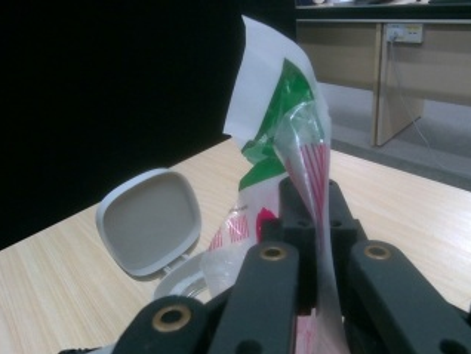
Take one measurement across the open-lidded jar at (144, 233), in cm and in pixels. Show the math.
Actual size ≈ 7.7 cm
Edges: (102, 237), (199, 230)
Size in the image = √((199 − 102)² + (237 − 230)²) = 97 px
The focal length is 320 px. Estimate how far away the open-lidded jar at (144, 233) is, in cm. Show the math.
Depth = focal length × actual size / size in the image = 320 × 7.7 / 97 = 25.4 cm
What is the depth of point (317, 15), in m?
1.286
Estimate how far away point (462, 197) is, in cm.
44.3
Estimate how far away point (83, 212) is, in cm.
51.6
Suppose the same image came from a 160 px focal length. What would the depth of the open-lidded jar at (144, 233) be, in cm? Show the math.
Depth = focal length × actual size / size in the image = 160 × 7.7 / 97 = 12.7 cm
